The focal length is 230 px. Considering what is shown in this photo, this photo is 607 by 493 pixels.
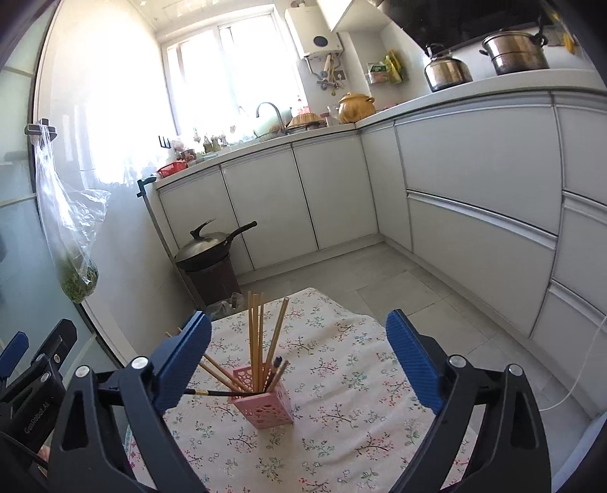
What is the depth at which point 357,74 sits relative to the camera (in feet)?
4.38

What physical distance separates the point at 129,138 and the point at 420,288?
1589mm

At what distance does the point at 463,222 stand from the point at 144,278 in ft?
4.07

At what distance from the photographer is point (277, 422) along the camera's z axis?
312mm

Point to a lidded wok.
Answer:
(205, 247)

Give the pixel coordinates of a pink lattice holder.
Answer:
(266, 407)

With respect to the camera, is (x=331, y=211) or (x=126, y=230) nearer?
(x=126, y=230)

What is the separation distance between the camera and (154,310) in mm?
838

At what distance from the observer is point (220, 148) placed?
1633mm

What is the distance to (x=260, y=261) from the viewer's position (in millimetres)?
1378

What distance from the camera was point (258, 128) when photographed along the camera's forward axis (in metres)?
1.47

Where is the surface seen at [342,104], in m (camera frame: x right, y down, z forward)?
(0.242, -0.834, 1.134)

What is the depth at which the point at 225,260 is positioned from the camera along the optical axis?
1102mm

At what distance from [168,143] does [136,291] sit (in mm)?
1162

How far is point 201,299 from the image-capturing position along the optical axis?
115.8cm

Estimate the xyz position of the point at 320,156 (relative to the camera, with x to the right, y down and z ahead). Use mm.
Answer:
(112, -517, 1213)

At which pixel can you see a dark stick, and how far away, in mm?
(213, 393), 259 mm

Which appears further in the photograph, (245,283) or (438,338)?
(245,283)

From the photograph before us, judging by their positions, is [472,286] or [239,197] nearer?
[472,286]

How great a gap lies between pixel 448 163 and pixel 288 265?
1.05m
